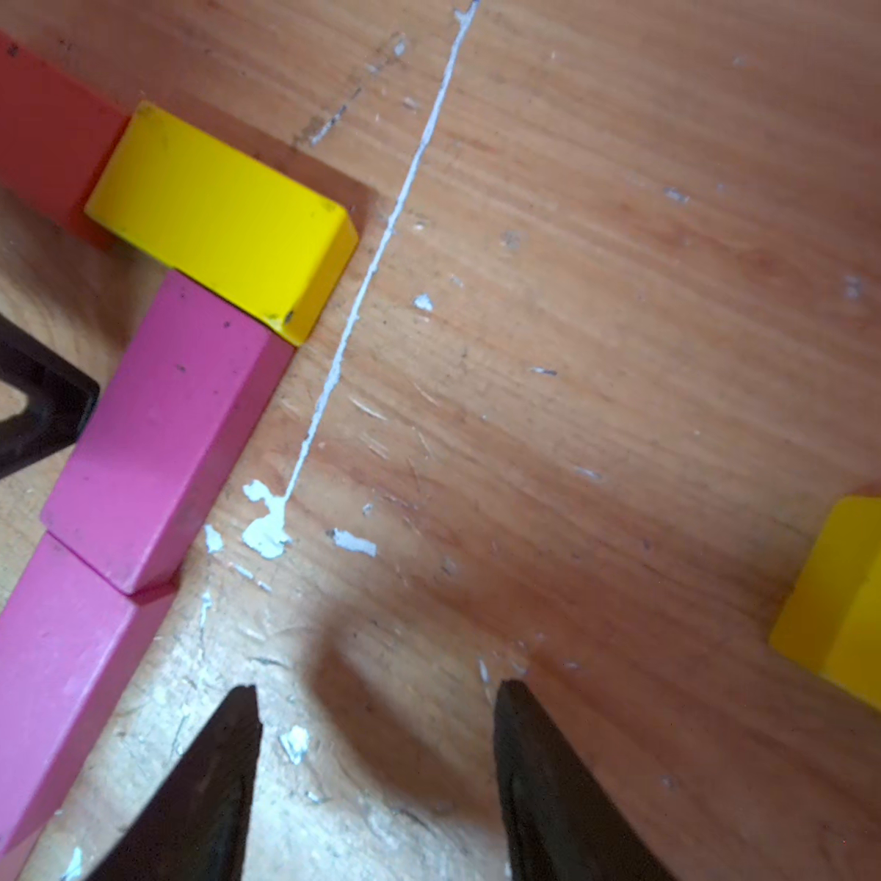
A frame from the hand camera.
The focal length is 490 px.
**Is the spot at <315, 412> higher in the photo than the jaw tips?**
Yes.

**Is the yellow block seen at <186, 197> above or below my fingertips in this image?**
In the image, the yellow block seen at <186, 197> is above the fingertips.

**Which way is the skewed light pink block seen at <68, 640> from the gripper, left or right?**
For the skewed light pink block seen at <68, 640>, it's left.

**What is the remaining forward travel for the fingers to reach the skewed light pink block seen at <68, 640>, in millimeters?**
Around 15 millimeters forward.

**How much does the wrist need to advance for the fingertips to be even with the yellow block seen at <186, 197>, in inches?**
Roughly 2.4 inches.

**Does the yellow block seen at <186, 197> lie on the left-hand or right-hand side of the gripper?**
I'd say left.

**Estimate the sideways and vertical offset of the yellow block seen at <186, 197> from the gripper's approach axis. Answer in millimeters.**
To line the gripper up with the yellow block seen at <186, 197> in its own frame, it should move 46 millimeters left and 82 millimeters up.

